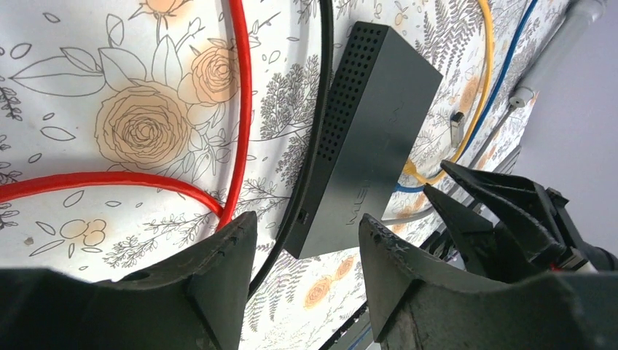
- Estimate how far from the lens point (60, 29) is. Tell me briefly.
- 10.3 cm or so.
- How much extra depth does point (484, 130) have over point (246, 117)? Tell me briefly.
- 32.9 cm farther.
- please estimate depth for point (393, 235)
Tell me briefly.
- Approximately 11.1 cm.
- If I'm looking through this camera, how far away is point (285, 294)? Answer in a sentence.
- I'd estimate 27.4 cm.
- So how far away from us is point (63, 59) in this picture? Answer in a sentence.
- The depth is 10.6 cm.
